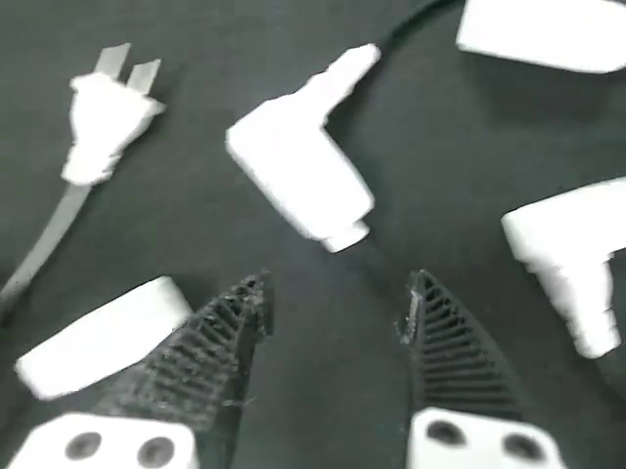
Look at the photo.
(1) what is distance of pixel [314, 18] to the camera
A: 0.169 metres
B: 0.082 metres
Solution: A
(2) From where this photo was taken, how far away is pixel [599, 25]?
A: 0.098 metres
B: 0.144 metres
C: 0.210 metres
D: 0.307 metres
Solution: B
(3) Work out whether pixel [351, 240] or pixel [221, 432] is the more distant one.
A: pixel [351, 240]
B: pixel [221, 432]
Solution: A
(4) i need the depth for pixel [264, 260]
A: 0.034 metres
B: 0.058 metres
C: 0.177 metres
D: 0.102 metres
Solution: C
